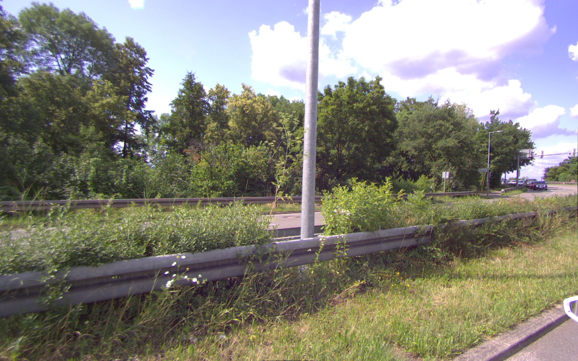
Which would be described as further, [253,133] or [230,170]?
[253,133]

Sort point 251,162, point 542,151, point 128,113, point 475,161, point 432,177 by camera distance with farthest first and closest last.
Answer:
1. point 542,151
2. point 475,161
3. point 128,113
4. point 432,177
5. point 251,162

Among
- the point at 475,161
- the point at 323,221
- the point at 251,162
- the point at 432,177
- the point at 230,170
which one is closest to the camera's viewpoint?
the point at 323,221

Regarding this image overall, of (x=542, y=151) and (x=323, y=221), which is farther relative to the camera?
(x=542, y=151)

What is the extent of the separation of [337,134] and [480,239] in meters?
15.0

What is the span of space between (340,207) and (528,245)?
4666 millimetres

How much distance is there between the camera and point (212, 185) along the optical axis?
1873 cm

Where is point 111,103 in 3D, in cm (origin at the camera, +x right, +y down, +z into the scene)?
(-1946, -829, 3210)

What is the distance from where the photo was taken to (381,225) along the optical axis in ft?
13.8

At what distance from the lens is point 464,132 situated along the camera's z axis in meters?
32.2

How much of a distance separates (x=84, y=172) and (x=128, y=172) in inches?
72.0

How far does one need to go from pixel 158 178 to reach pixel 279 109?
564 inches

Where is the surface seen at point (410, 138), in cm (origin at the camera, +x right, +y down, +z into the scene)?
(1289, -455, 3204)

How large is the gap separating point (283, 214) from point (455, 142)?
83.9ft

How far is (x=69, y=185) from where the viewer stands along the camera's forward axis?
43.2 feet

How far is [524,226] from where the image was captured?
22.4ft

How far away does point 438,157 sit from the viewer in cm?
3109

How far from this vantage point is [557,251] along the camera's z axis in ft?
18.1

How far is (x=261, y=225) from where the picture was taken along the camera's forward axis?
9469 millimetres

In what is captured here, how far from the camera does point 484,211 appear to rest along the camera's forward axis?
5.96 meters

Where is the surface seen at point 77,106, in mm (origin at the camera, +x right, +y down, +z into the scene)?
(-21620, -7444, 29973)

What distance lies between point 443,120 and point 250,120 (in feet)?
73.9

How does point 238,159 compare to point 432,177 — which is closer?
point 238,159
